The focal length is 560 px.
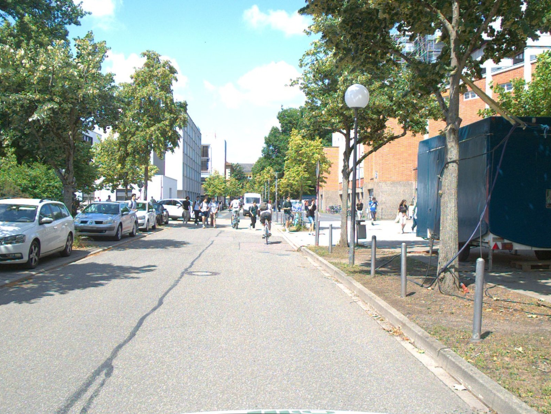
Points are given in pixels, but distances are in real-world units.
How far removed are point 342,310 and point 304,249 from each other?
10829 millimetres

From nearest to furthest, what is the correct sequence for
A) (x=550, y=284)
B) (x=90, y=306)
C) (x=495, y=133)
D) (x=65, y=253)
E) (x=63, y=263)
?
(x=90, y=306) → (x=550, y=284) → (x=495, y=133) → (x=63, y=263) → (x=65, y=253)

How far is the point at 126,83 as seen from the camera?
107ft

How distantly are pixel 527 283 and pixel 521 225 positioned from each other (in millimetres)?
2136

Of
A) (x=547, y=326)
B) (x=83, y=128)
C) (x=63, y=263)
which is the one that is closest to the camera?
(x=547, y=326)

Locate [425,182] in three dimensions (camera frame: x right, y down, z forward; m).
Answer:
(4.12, -0.64, 15.40)

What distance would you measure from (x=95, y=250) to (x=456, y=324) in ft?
40.8

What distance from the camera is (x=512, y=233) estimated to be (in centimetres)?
1135

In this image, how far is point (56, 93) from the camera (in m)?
15.8

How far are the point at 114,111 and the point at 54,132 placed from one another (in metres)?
1.98

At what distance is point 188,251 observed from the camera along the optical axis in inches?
701

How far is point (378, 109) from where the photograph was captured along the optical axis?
53.3 ft

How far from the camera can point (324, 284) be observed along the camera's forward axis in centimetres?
1066

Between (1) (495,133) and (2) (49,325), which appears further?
(1) (495,133)

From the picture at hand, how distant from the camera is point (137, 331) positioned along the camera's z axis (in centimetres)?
658

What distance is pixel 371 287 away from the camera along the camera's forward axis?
9.56m

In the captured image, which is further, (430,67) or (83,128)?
(83,128)

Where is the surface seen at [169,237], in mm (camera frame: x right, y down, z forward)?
(-4623, 1255, 24119)

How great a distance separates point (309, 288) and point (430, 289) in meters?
2.26

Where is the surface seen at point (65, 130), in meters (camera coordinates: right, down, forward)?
(-6.36, -2.20, 16.71)

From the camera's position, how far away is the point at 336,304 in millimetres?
8666

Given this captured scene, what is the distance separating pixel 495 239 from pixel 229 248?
10.1m

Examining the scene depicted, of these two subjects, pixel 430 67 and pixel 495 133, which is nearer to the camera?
pixel 430 67
